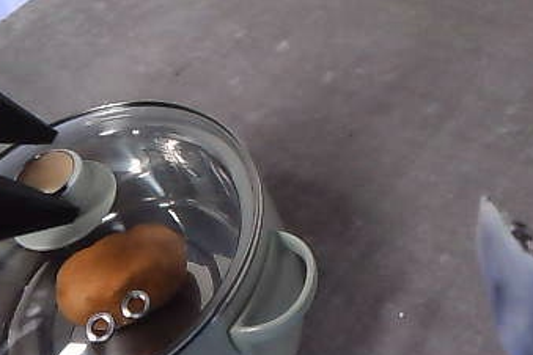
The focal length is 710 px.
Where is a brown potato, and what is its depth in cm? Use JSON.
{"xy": [120, 274], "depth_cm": 47.2}
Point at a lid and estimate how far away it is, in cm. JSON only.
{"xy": [197, 179], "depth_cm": 53.2}
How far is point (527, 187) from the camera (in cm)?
56.2
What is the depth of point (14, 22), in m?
0.975
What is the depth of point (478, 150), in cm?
60.1
